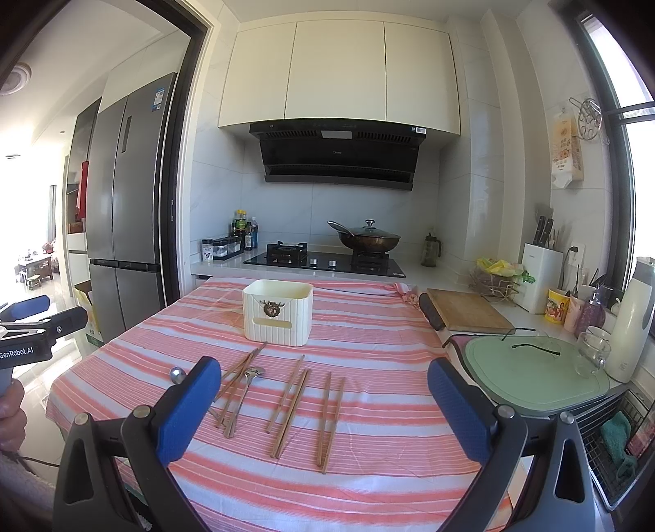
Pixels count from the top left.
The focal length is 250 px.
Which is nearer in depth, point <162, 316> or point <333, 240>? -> Point <162, 316> is the nearer one.
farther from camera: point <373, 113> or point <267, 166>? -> Looks like point <267, 166>.
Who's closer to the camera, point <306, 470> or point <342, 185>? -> That's point <306, 470>.
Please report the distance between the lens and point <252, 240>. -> Its depth is about 152cm.
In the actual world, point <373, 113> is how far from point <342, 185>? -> Roughly 53cm.
